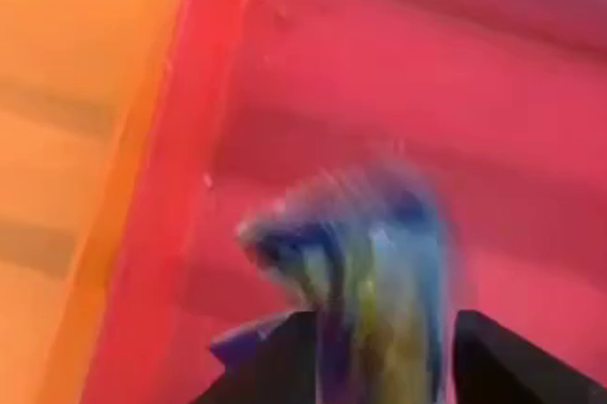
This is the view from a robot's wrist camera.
How far do the fingertips need to slide left or right to match up with the stretch at (373, 395)? Answer in cm.

Left by 0.2 cm

How far off is the dark silver-purple bar at (369, 276) from the fingertips in each gripper direction? Answer in cm.

Left by 0.2 cm, then up by 0.8 cm, then forward by 0.7 cm

Up or down in the image to point at the stretch at (373, 395)?
(A) up
(B) down

B

How far is the stretch at (373, 395) from where the picture was taken?
(A) 3.4 cm
(B) 6.1 cm
(C) 19.6 cm
(D) 11.0 cm

D

